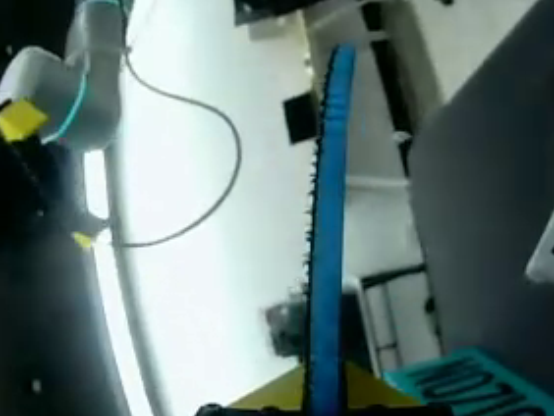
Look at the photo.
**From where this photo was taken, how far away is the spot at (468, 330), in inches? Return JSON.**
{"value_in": 24}

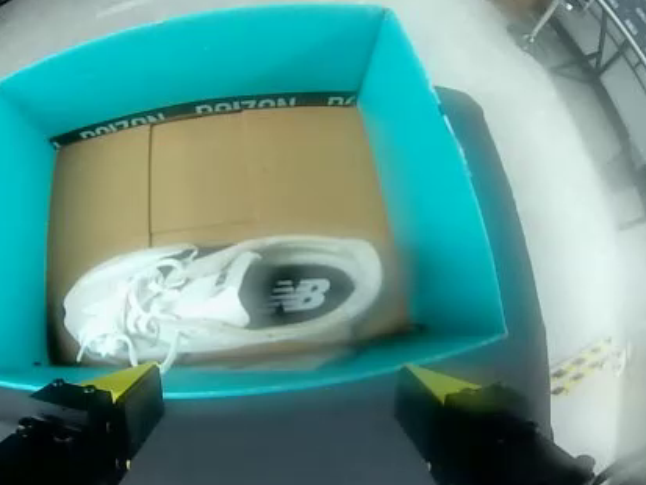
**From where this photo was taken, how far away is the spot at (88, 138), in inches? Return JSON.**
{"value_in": 13}

